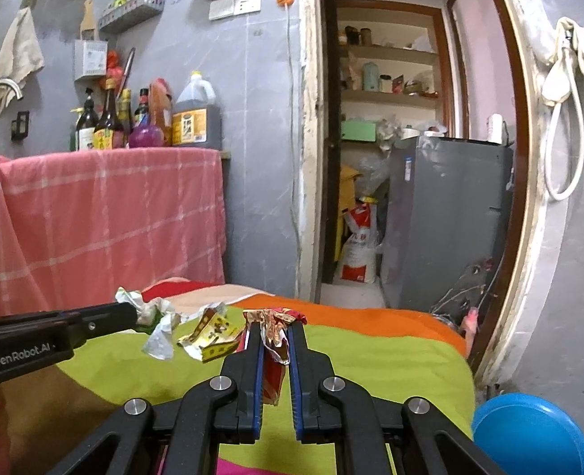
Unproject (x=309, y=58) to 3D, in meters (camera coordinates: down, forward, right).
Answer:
(-0.496, 0.644, 0.058)

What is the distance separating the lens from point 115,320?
14.0 cm

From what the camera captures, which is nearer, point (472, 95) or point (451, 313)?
point (451, 313)

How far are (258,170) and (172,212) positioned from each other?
0.31 metres

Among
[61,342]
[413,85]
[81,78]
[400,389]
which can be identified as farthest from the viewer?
[413,85]

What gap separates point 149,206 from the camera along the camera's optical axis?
446 mm

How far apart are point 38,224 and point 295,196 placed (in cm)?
61.5

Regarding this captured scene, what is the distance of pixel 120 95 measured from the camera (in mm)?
714

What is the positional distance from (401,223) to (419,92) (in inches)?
46.68

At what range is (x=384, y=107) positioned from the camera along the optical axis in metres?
1.77

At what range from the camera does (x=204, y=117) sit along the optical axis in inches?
25.92

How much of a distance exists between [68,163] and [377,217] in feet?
5.25

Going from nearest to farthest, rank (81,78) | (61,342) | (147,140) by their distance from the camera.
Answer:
(61,342) → (147,140) → (81,78)

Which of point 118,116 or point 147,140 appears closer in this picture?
point 147,140

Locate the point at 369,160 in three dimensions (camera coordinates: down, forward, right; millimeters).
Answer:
(-499, 1693, 507)

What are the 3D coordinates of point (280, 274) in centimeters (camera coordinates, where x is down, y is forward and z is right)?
(10.8, 81.1, -3.3)

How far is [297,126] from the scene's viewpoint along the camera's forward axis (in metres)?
0.70

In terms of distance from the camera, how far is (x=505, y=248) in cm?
73.9

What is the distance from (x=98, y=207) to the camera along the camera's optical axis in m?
0.33

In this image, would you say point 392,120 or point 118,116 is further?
point 392,120

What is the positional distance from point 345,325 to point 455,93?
193.4cm

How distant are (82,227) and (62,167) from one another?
0.09 metres

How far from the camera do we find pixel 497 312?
73.2cm
